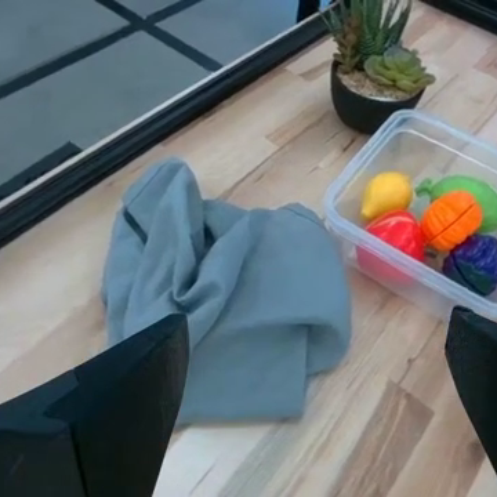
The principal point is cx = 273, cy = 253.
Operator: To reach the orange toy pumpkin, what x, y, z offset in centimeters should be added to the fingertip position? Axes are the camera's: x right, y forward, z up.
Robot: (13.7, 25.8, 4.7)
